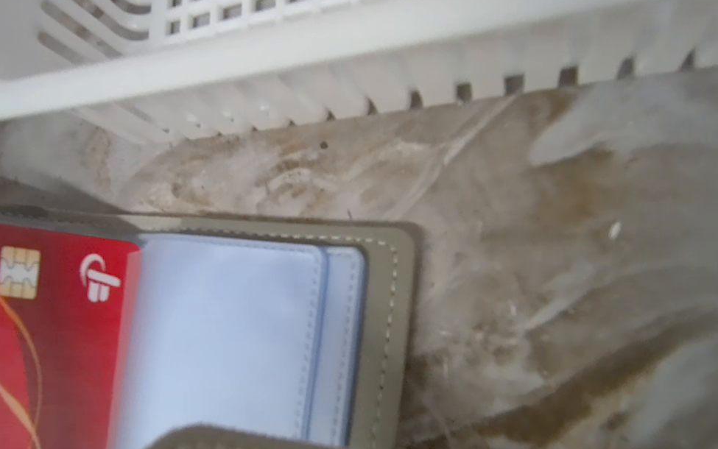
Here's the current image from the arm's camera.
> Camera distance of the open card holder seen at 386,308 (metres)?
0.104
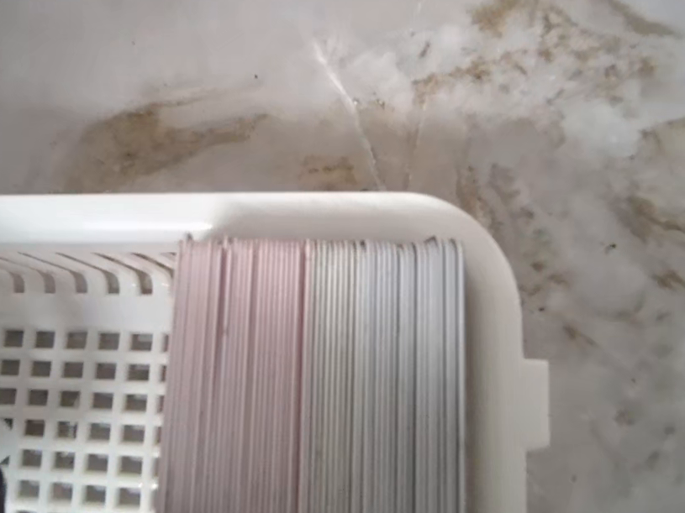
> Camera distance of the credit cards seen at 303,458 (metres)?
0.087
